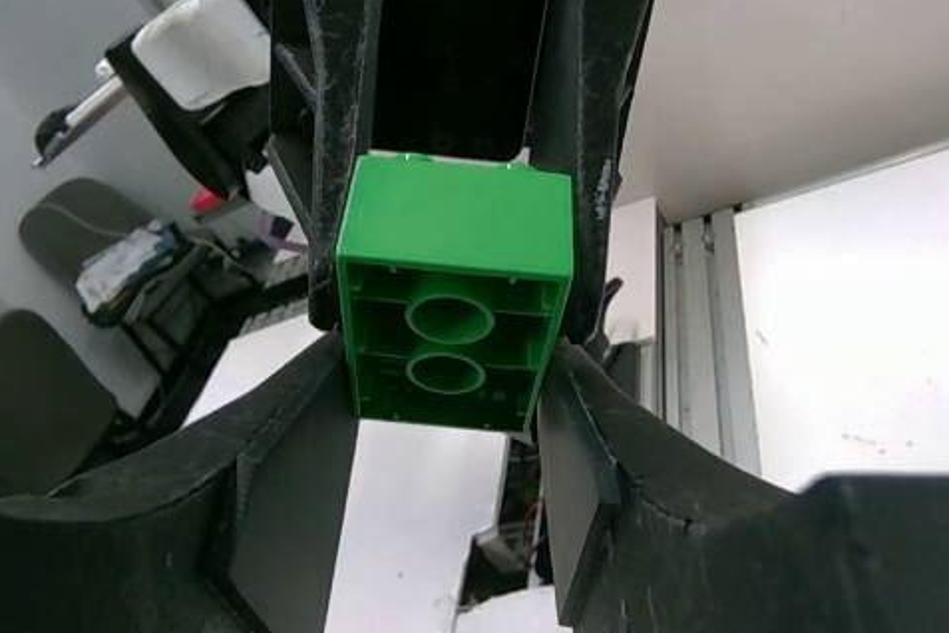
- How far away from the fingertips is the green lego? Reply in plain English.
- That's about 4.4 centimeters.
